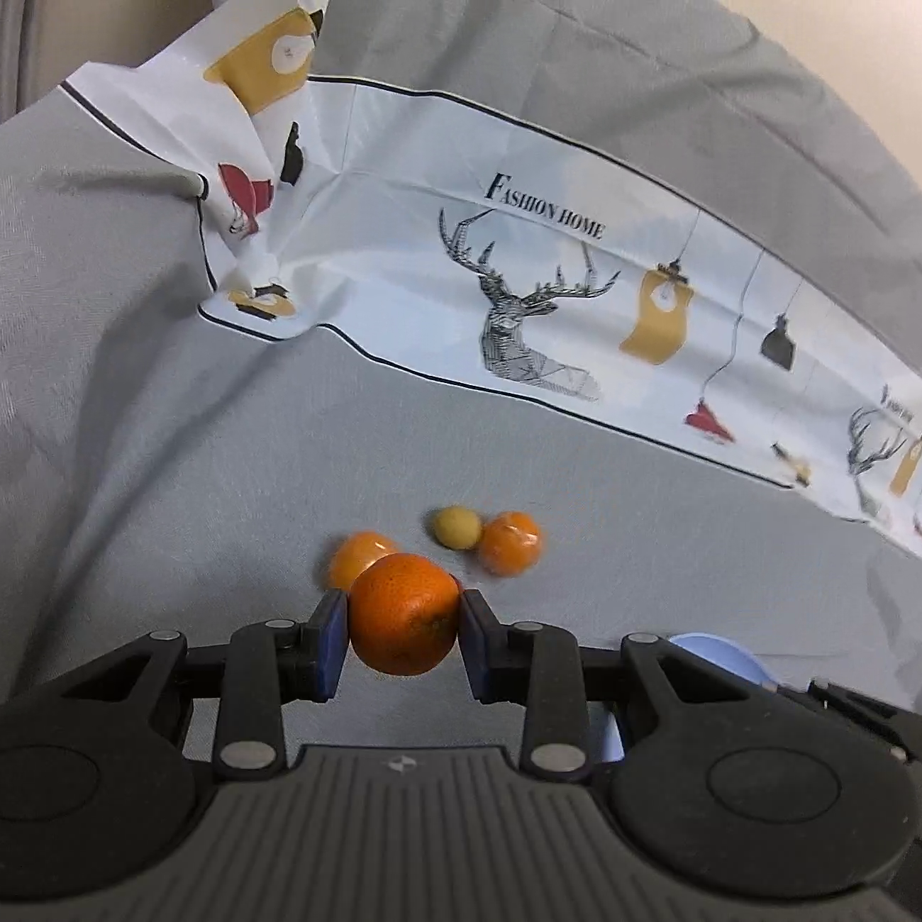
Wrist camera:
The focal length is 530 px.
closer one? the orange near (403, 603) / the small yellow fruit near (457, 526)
The orange
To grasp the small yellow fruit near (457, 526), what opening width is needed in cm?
3.0 centimeters
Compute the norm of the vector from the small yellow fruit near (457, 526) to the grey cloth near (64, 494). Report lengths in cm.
21.3 centimeters
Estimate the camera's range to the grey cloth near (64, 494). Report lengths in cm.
18.8 centimeters
